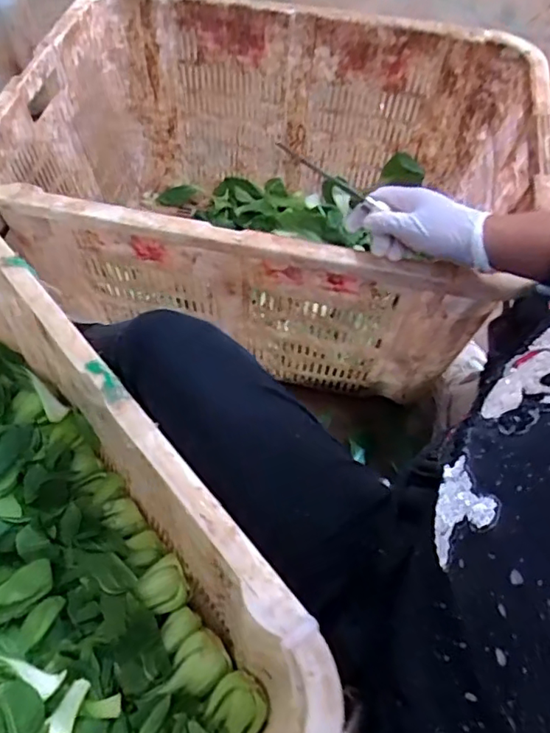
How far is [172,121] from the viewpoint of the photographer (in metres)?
0.99

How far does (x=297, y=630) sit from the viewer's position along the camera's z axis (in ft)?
1.29

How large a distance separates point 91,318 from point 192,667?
19.38 inches

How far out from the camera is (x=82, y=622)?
661mm

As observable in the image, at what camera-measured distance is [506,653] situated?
0.707 feet

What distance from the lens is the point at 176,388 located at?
0.48 m

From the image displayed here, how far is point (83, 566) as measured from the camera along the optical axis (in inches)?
26.52

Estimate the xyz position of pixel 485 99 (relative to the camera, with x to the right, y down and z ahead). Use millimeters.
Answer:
(315, -403, 851)

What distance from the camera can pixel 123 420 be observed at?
0.47m

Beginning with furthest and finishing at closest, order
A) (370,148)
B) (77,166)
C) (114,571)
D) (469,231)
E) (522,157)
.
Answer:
(370,148), (77,166), (522,157), (114,571), (469,231)

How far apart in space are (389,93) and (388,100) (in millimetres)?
12

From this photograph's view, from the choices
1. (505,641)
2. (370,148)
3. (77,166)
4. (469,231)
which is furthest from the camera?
(370,148)

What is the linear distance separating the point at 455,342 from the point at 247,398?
31.7cm

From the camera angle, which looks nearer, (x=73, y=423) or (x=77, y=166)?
(x=73, y=423)

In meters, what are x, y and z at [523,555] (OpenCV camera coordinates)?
(0.089, 0.068, 0.209)

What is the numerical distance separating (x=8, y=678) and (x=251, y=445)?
0.41 meters

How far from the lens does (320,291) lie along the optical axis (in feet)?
2.13

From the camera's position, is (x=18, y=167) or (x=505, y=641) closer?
(x=505, y=641)

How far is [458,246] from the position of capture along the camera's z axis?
50.9 centimetres

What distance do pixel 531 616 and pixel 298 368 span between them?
636 millimetres

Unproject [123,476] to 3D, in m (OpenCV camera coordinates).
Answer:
(-0.206, 0.149, 0.749)

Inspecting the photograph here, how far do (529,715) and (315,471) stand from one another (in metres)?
0.28
